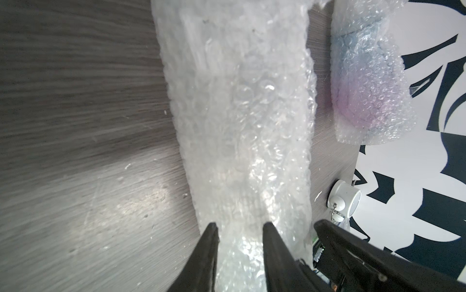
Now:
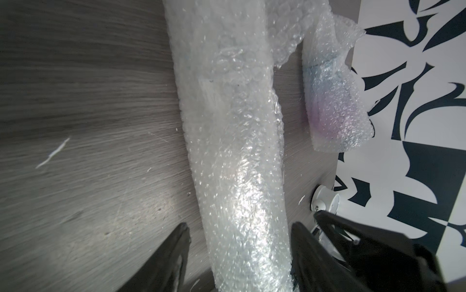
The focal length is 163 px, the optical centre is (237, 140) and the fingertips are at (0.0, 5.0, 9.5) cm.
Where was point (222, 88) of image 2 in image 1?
[226, 36]
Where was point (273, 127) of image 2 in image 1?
[305, 110]
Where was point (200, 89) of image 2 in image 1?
[187, 38]
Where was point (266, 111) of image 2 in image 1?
[297, 82]
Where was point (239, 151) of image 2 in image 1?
[252, 145]
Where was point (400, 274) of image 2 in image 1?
out of view
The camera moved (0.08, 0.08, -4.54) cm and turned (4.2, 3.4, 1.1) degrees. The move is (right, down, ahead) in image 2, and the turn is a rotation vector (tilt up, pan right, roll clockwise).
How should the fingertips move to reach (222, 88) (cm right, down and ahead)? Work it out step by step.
Match in image 1: (226, 36)
Lens distortion: small
Corrected for the turn = (226, 36) rotated by (-4.2, -3.4, -1.1) degrees = (215, 52)
Disparity in y = 52 − 88 = -36 px
Pixels from centre = 52 − 140 = -88 px
Depth = (focal length × move down − pixels from centre × move ahead) ÷ disparity = (163 × 0.08 − (-88) × (-4.54)) ÷ (-36) = (13.04 − 399.52) ÷ (-36) = -386.48 ÷ (-36) = 10.7 cm
Right of the camera ≈ -1.0 cm
Down from the camera ≈ -3.2 cm
From the fingertips = (right, down, depth) − fingertips = (-1.0, -3.2, 10.7) − (0.0, 5.0, 9.5) = (-1.0, -8.2, 1.2) cm
Is that point where the fingertips would close? no
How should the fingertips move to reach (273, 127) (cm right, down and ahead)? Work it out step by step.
Match in image 1: (305, 110)
Lens distortion: small
Corrected for the turn = (305, 110) rotated by (-4.2, -3.4, -1.1) degrees = (293, 122)
Disparity in x = 293 − 273 = 20 px
Pixels from centre = 293 − 237 = 56 px
Depth = (focal length × move right − pixels from centre × move ahead) ÷ disparity = (163 × 0.08 − 56 × (-4.54)) ÷ 20 = (13.04 − (-254.24)) ÷ 20 = 267.28 ÷ 20 = 13.4 cm
Right of the camera = (x − centre x) × depth ÷ focal length = (273 − 237) × 13.4 ÷ 163 = 3.0 cm
Down from the camera = (y − centre y) × depth ÷ focal length = (127 − 140) × 13.4 ÷ 163 = -1.1 cm
From the fingertips = (right, down, depth) − fingertips = (3.0, -1.1, 13.4) − (0.0, 5.0, 9.5) = (3.0, -6.1, 3.9) cm
Is that point where the fingertips would close? no
